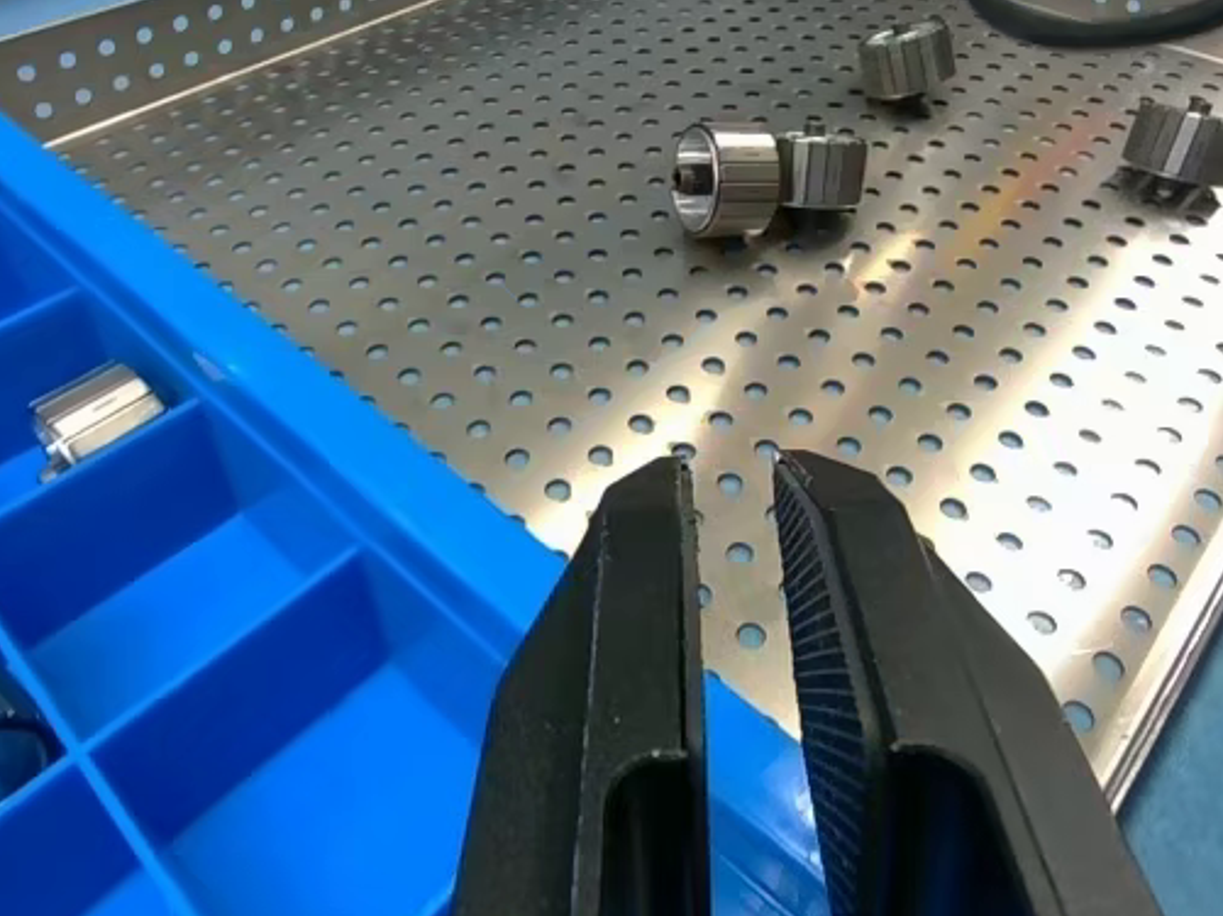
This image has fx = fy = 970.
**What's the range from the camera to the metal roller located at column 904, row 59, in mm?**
approx. 355 millimetres

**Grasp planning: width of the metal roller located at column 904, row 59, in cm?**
approx. 3.2 centimetres

